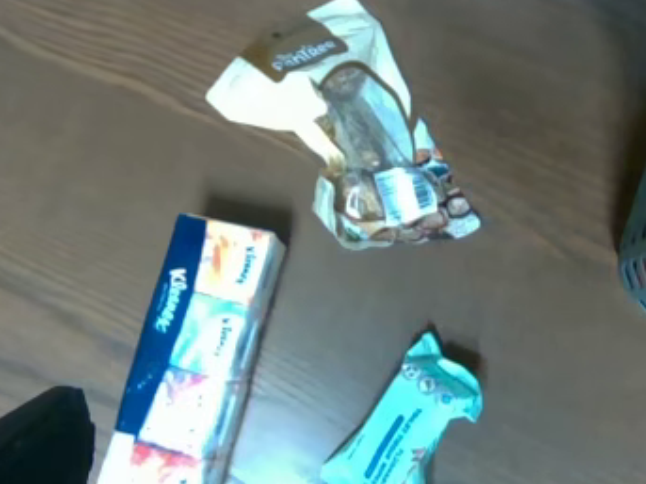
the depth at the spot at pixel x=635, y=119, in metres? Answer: 0.47 m.
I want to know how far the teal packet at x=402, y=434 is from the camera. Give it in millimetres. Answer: 417 mm.
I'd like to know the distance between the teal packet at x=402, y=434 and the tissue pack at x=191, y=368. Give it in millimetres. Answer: 149 mm.
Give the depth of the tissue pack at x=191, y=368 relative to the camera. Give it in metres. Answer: 0.42 m.
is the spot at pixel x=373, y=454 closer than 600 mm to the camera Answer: Yep.
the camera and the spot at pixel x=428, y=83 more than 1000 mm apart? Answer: Nope.
